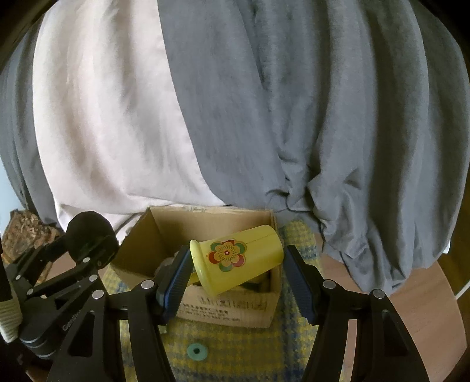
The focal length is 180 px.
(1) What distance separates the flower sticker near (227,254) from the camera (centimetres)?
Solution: 10.3
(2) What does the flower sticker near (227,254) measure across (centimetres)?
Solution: 2.1
